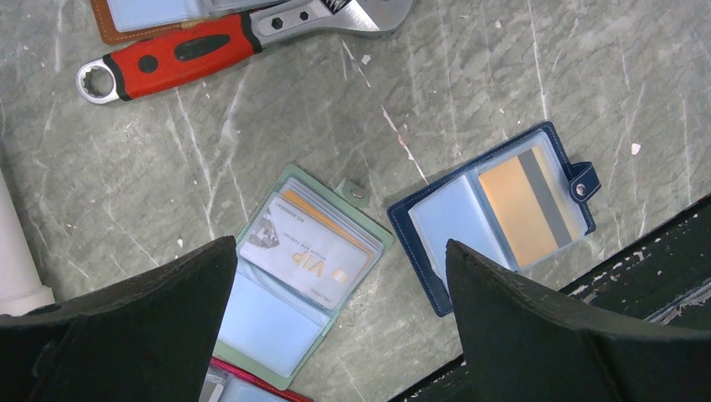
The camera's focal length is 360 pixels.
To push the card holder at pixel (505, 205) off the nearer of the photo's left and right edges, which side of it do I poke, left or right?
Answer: Left.
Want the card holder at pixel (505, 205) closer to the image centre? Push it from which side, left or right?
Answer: Right.
